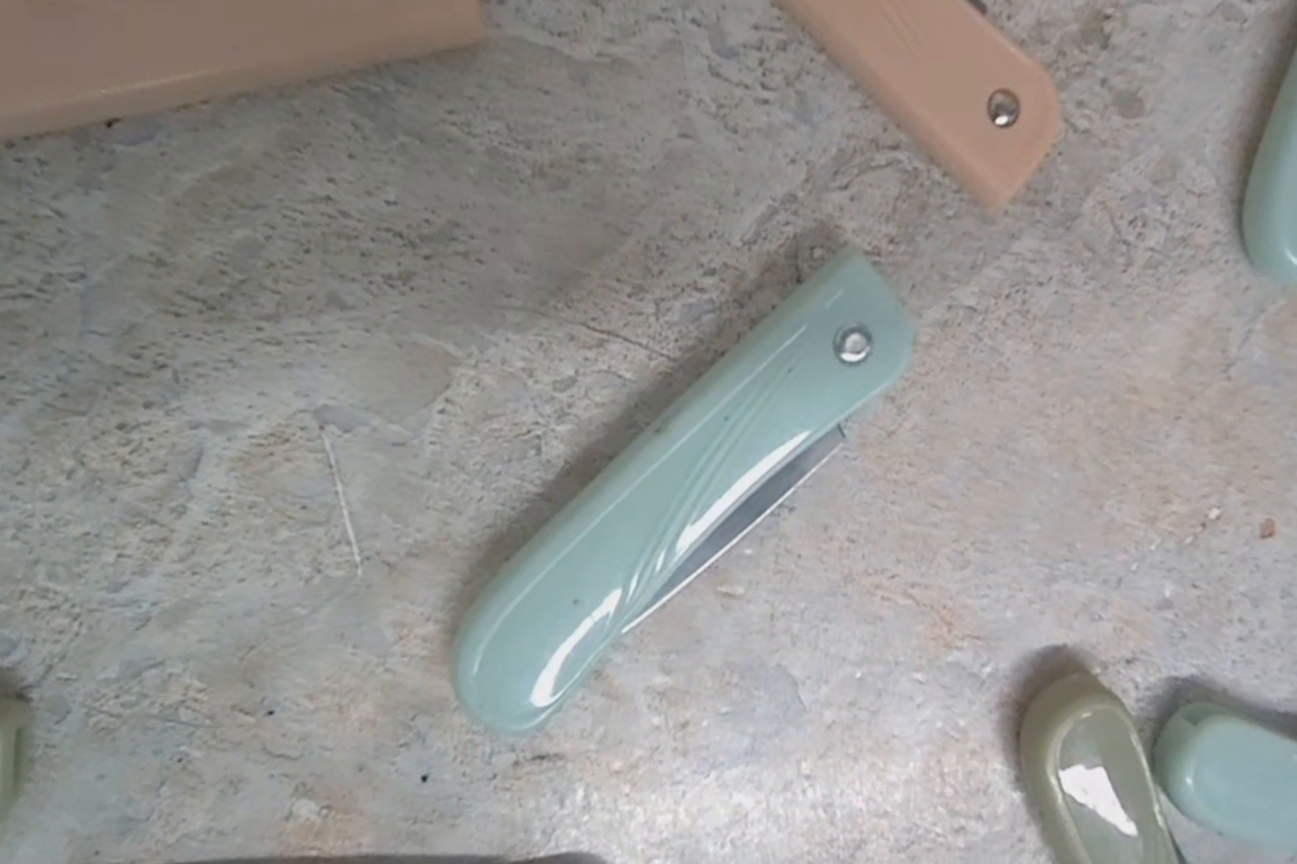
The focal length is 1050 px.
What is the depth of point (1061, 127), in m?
0.18
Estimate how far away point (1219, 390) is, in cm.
19.9
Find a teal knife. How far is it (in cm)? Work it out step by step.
Location: (737, 442)
Opposite edges: (462, 702), (892, 296)
Size in pixels = √((892 − 462)² + (702 − 296)²) = 591 px
Actual size ≈ 9.4 cm
Depth = focal length × actual size / size in pixels = 1050 × 9.4 / 591 = 16.7 cm
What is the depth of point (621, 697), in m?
0.19
